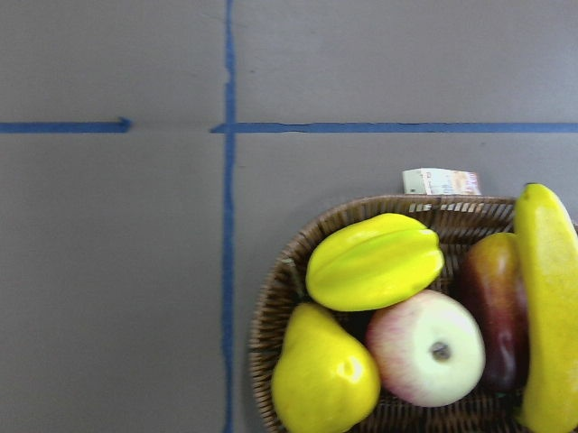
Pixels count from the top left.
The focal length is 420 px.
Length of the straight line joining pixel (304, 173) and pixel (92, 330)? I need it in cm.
Around 21.1 cm.
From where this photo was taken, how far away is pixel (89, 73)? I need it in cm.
Approximately 35.6 cm.
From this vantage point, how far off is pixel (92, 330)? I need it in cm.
Looks like 31.6 cm.
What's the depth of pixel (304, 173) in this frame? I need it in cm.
Maybe 36.6 cm.
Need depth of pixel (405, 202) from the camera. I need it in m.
Maybe 0.318 m.
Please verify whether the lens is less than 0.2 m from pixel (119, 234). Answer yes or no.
no
